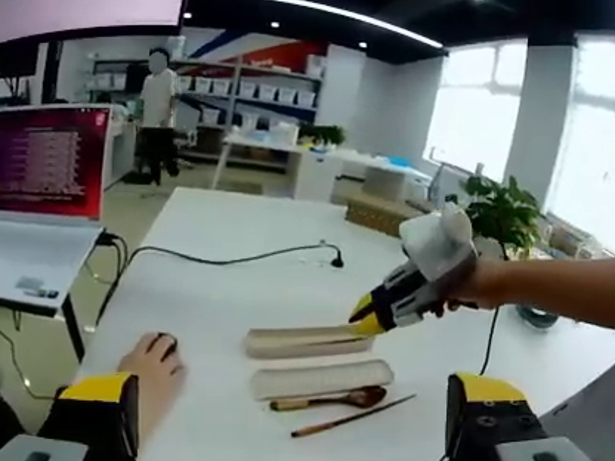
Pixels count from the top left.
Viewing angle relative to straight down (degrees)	69
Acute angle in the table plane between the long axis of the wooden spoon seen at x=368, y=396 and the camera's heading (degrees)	78
